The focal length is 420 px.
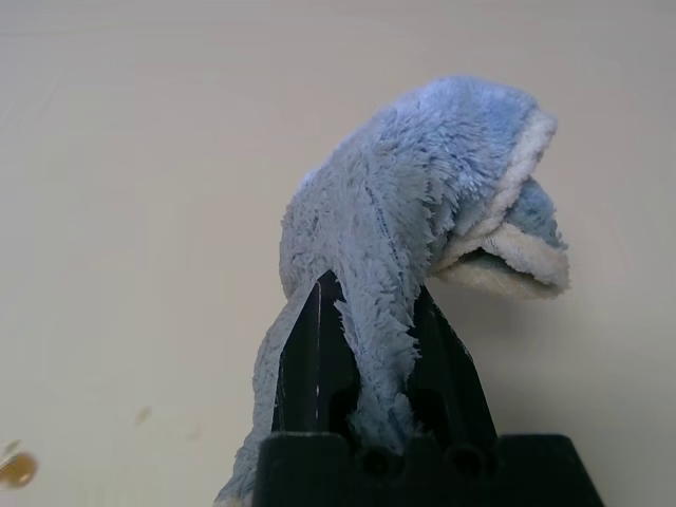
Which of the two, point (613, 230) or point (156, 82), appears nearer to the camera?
point (613, 230)

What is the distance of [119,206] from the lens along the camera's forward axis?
0.956 feet

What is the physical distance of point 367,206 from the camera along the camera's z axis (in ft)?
0.331

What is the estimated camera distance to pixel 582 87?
0.272 meters

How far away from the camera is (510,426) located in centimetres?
17.2

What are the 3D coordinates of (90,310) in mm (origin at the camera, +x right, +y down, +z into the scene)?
(-143, 34, 244)

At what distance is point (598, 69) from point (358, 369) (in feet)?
0.984

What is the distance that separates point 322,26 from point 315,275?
33.7cm

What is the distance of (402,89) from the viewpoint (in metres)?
0.306

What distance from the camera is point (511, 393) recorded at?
0.584ft

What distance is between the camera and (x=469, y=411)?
7.4cm

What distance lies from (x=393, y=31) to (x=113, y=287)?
0.977ft

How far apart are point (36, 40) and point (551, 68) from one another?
0.539 m

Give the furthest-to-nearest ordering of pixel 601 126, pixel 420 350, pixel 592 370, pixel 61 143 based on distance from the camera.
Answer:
pixel 61 143 → pixel 601 126 → pixel 592 370 → pixel 420 350

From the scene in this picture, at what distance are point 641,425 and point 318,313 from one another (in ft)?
0.500

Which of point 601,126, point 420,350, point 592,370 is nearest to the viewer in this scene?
point 420,350

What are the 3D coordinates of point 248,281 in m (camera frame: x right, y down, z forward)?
(-0.047, 0.016, 0.235)

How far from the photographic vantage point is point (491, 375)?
18.4 cm

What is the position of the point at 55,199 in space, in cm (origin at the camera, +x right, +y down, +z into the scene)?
(-20.8, -4.0, 30.9)

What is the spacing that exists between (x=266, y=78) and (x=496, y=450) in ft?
1.130

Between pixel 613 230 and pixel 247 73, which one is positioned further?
pixel 247 73

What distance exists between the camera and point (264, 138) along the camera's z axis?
30.4cm

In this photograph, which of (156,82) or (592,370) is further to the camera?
(156,82)
